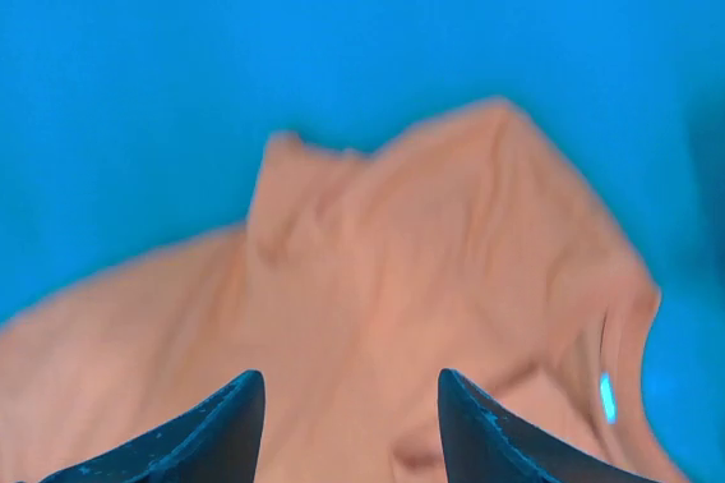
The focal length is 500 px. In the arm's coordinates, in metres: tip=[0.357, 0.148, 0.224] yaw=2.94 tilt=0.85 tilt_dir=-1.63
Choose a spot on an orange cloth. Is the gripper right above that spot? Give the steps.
Orange cloth: at (457, 248)
Spot straight below the gripper: (399, 330)
Gap right in the image: about 0.040 m
Gap up in the image: about 0.056 m
Image right, in the arm's axes = (cos(yaw), sin(yaw)) = (cos(2.94), sin(2.94)) = (-0.980, 0.200)
Image up, in the arm's axes = (-sin(yaw), cos(yaw)) = (-0.200, -0.980)
Move = gap right * image right + gap up * image up = 0.040 * (-0.980, 0.200) + 0.056 * (-0.200, -0.980) = (-0.050, -0.047) m
Goal = tip + move = (0.357, 0.148) + (-0.050, -0.047) = (0.307, 0.101) m
Length of the move = sqrt((-0.050)^2 + (-0.047)^2) = 0.069 m
Lined up (within 0.02 m)? 0.069 >= 0.02, so no
